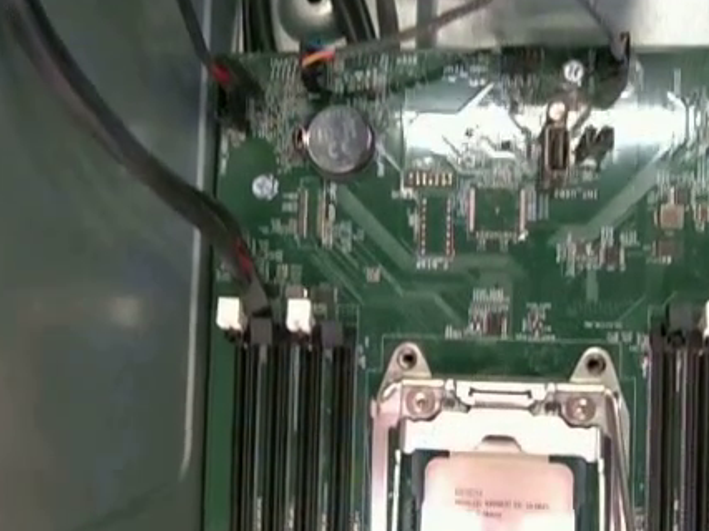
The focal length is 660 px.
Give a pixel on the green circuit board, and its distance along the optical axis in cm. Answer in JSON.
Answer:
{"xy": [548, 266], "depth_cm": 19.3}

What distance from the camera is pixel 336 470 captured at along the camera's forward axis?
0.645 ft

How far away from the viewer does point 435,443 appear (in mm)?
187

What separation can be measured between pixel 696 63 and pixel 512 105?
2.19 inches

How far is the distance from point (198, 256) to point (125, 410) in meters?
0.055

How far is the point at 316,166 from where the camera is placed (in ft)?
0.670

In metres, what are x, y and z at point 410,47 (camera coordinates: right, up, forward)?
(0.019, 0.071, 0.219)

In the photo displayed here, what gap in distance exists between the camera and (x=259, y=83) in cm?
21.2

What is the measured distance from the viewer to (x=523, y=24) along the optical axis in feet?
0.704

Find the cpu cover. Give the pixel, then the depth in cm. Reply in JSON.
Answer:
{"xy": [493, 427], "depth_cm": 18.5}

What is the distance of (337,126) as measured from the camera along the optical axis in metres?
0.203

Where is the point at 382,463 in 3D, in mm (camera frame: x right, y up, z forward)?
(8, -59, 194)

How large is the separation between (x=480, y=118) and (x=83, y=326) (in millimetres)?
124

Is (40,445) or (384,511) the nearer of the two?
(40,445)

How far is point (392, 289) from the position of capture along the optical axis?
0.201 metres

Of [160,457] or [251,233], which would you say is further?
[251,233]

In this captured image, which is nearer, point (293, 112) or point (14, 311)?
point (14, 311)

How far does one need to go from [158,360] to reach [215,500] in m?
0.051

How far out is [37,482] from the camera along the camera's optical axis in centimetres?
13.6
